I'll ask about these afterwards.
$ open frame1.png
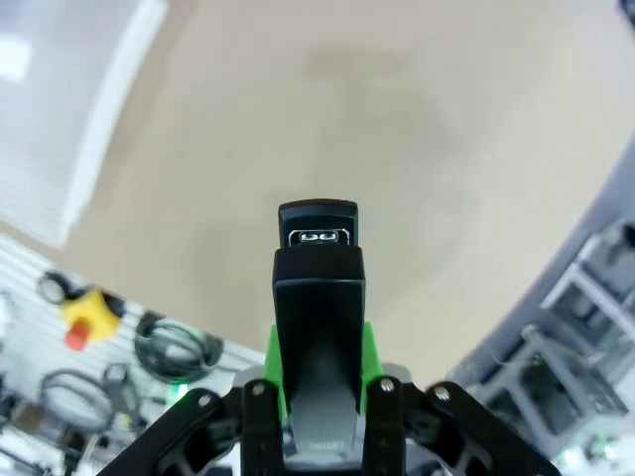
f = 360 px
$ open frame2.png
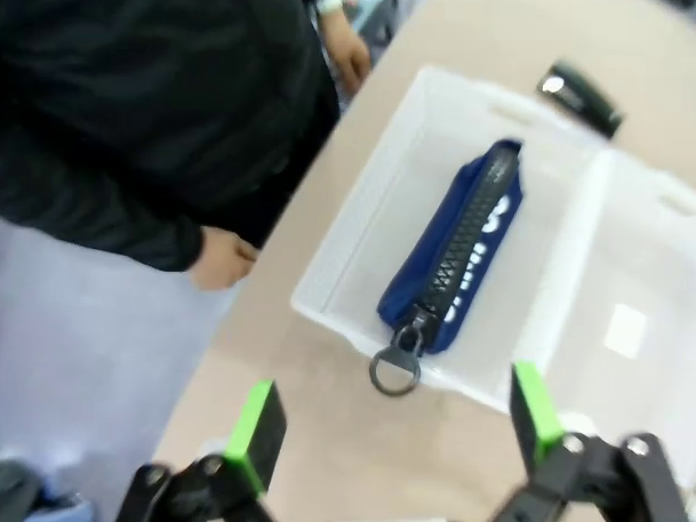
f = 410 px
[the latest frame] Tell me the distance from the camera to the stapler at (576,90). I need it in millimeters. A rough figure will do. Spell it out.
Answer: four hundred twenty-three millimetres
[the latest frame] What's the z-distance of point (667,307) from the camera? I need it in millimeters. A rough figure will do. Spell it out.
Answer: three hundred seventy-six millimetres
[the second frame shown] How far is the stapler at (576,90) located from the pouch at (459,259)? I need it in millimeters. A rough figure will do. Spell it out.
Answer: two hundred ninety-four millimetres
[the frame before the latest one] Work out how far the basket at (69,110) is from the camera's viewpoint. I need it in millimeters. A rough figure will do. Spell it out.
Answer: two hundred forty-seven millimetres
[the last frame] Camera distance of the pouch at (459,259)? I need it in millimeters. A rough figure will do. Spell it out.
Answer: three hundred twenty-nine millimetres
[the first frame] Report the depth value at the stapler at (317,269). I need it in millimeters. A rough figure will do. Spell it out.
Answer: ninety-five millimetres
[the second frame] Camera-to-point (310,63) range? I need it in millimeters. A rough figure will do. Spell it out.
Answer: four hundred ninety-seven millimetres
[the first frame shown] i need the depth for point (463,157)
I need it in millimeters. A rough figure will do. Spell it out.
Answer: three hundred twenty-one millimetres
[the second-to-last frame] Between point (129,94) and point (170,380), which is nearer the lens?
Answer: point (129,94)
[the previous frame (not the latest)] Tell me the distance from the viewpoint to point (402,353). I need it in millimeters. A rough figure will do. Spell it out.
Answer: four hundred forty-five millimetres
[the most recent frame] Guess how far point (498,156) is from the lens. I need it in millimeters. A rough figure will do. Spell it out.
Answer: three hundred fifty-eight millimetres
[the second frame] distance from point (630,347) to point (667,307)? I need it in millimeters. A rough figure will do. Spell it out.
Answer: seventy-three millimetres
